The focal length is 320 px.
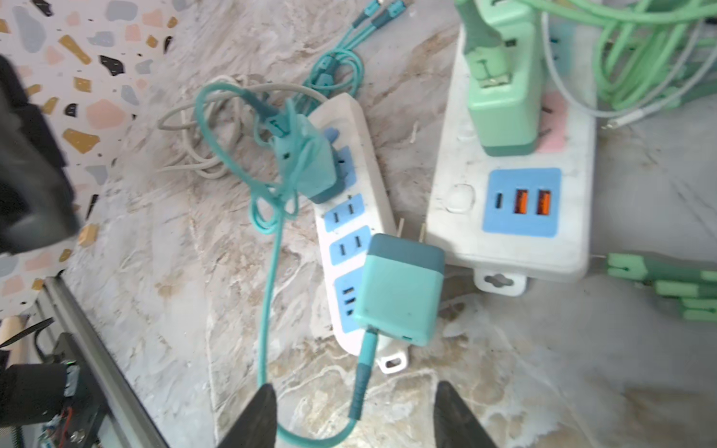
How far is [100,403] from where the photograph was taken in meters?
0.366

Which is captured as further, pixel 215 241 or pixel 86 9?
pixel 86 9

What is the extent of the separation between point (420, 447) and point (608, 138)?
0.625ft

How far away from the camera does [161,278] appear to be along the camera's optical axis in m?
0.388

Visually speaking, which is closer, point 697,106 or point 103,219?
point 697,106

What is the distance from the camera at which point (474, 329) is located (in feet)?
0.612

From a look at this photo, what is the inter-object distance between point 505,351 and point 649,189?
10.4 centimetres

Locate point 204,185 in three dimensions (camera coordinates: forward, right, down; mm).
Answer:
(397, -192, -45)

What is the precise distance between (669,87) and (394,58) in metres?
0.190

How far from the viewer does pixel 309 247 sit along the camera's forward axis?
0.900ft

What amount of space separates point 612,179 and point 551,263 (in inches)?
2.51

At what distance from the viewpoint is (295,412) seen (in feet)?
0.768

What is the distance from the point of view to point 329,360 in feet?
0.761

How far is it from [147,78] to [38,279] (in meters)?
0.422

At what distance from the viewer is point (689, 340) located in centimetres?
14.0

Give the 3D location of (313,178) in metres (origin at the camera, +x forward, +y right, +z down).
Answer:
(0.213, -0.030, -0.029)

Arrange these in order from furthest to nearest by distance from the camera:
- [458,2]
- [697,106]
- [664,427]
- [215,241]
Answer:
[215,241], [697,106], [664,427], [458,2]

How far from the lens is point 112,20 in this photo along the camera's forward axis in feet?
1.996

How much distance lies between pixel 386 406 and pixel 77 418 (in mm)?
401

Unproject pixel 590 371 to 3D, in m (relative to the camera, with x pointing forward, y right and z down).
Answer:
(0.155, 0.109, 0.064)

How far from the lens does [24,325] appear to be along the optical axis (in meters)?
0.588

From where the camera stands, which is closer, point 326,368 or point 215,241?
point 326,368

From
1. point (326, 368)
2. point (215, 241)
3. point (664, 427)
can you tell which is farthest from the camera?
point (215, 241)
